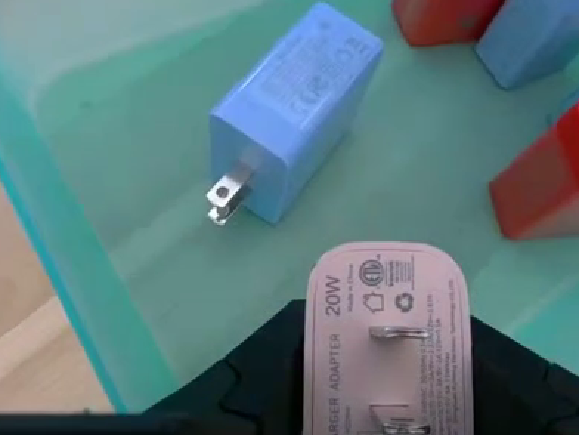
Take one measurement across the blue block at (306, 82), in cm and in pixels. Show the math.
Real span ~ 5.6 cm
Edges: (246, 166), (353, 19)
Span in pixels = sqrt((353 - 246)**2 + (166 - 19)**2) = 182 px
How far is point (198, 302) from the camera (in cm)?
15.6
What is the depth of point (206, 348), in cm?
15.2
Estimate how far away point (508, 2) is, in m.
0.188
